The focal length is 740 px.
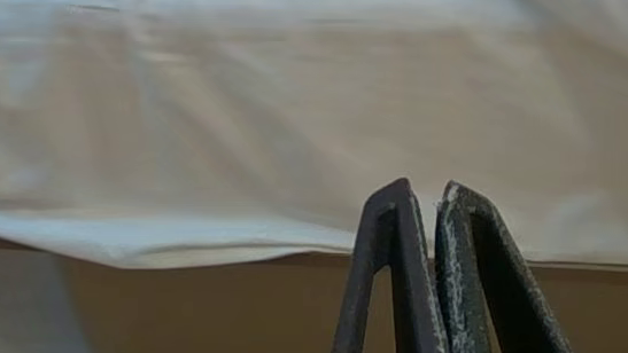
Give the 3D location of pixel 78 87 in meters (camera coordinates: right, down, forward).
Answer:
(-0.214, -0.080, 0.711)

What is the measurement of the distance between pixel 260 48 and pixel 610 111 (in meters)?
0.298

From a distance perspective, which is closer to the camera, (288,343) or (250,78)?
(250,78)

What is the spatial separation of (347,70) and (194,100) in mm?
145

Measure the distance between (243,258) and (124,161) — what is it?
0.148 m

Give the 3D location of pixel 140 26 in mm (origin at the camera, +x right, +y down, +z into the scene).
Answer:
(-147, -128, 670)

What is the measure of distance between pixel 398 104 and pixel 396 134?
28 mm

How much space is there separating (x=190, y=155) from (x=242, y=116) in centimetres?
7.0

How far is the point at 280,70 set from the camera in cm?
64.8

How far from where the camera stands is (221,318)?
902mm

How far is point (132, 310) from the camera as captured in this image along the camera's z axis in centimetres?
92.5

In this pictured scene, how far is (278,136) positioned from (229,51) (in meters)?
0.085

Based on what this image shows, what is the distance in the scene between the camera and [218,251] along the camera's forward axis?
2.381 ft

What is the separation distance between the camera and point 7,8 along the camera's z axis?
704 millimetres

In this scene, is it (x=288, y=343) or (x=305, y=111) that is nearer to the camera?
(x=305, y=111)

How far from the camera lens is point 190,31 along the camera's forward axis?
2.162 feet

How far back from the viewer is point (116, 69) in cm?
69.3

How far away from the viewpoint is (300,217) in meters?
0.706

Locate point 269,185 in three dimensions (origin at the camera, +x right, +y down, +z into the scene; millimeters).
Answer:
(-40, 9, 700)

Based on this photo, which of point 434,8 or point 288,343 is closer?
point 434,8

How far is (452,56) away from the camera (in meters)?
0.612
